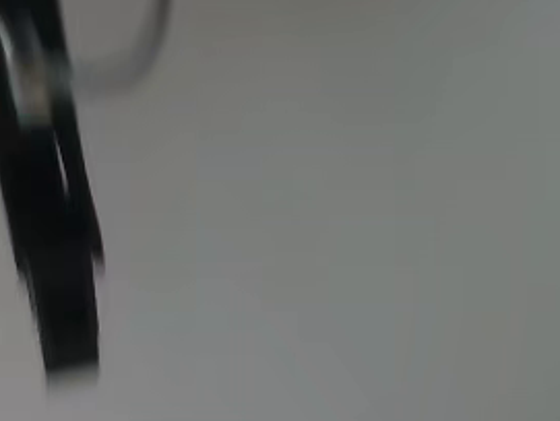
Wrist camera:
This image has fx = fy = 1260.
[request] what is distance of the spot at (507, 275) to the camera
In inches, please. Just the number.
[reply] 16.6
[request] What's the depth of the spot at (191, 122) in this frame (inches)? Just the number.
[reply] 17.6
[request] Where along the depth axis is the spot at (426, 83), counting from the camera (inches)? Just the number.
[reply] 17.2
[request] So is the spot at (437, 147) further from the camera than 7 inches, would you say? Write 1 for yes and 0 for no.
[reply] 1
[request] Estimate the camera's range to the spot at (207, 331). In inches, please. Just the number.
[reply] 17.1
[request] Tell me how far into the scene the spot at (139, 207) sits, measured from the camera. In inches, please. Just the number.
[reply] 17.5
